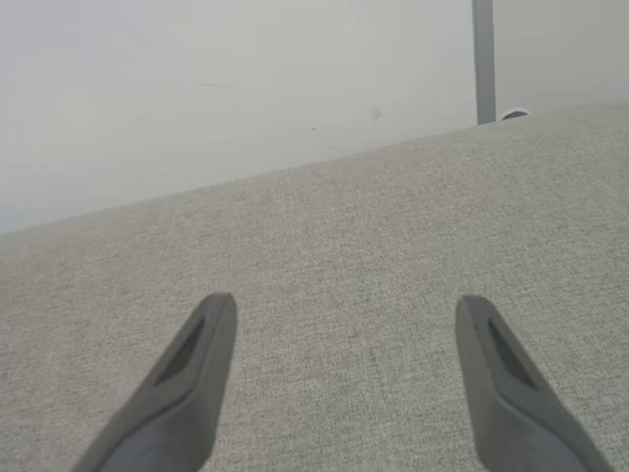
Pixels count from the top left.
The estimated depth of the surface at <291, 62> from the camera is fifty-one centimetres.
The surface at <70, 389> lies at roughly twenty-three centimetres from the camera.
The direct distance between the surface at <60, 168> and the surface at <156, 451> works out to fifty-two centimetres.
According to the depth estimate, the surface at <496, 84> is sixty centimetres from the camera.
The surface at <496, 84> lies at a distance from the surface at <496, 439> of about fifty-seven centimetres.
